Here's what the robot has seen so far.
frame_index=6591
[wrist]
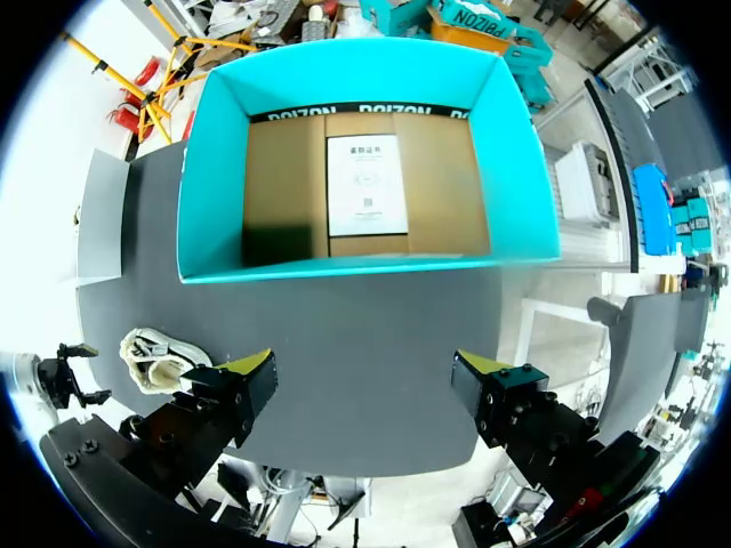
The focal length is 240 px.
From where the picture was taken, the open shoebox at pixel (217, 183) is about 26.2 cm away.
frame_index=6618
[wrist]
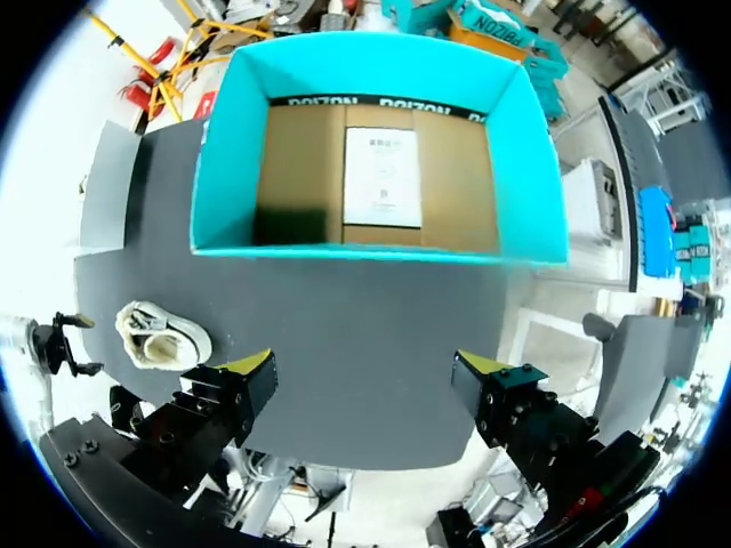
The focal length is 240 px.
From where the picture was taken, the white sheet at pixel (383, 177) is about 34.5 cm away.
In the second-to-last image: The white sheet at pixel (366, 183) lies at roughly 34.5 cm from the camera.
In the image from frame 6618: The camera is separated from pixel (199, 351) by 32.7 cm.
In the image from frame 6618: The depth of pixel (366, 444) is 36.3 cm.
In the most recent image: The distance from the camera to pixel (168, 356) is 31.1 cm.
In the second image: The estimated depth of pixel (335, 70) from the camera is 25.5 cm.
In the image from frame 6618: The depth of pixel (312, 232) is 34.5 cm.
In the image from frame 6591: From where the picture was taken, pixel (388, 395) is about 35.3 cm away.
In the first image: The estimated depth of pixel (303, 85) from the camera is 26.4 cm.
